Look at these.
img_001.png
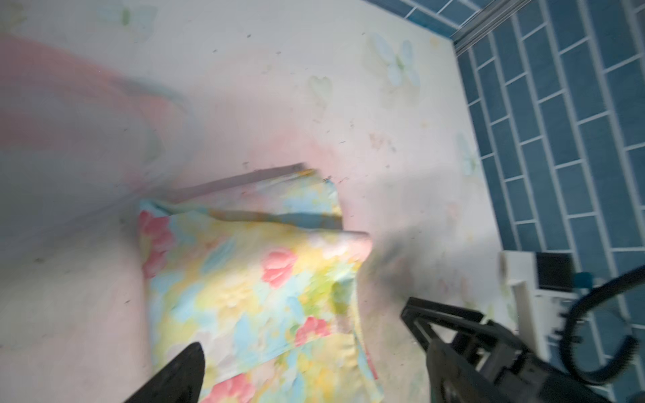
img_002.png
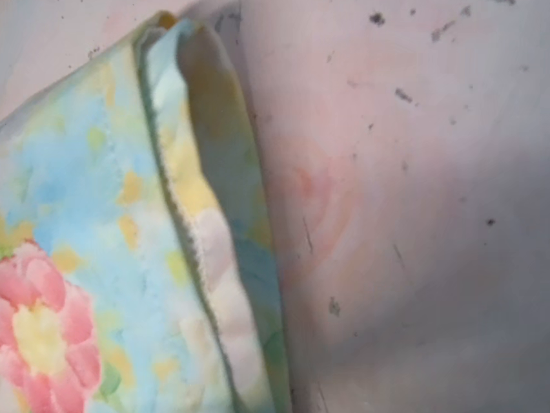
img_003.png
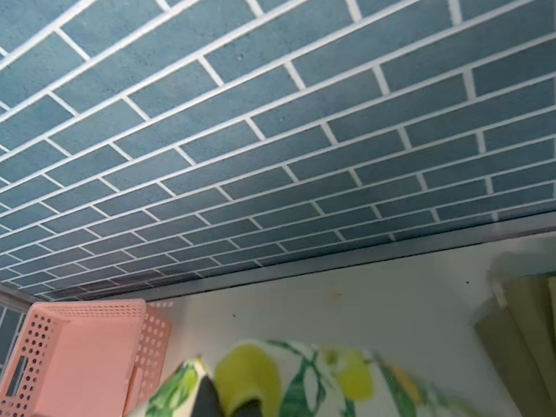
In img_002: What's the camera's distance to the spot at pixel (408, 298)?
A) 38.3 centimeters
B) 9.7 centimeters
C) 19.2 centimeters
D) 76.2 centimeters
B)
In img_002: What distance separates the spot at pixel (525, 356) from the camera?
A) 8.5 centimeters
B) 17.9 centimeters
A)
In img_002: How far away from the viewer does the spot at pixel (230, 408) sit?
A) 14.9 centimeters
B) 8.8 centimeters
B)
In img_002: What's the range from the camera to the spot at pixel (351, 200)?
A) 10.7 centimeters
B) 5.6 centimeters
A)
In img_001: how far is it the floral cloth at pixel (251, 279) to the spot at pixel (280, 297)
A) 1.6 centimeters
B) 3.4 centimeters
B)
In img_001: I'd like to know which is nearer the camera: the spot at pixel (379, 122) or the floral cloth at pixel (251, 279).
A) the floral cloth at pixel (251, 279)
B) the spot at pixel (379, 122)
A)
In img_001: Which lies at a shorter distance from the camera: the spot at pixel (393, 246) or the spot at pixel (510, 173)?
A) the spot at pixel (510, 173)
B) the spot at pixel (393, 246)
B)
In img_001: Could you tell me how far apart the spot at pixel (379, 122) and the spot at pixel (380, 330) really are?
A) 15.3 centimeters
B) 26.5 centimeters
B)
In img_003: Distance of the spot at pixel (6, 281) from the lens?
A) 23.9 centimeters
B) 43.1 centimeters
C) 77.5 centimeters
C)
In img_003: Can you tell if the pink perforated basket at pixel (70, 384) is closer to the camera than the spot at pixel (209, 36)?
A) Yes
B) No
B)
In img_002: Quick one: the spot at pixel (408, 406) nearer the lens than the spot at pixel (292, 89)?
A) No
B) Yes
B)
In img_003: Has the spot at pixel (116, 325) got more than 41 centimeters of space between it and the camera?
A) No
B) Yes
B)
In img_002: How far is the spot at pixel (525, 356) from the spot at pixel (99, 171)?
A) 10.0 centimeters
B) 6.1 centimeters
A)
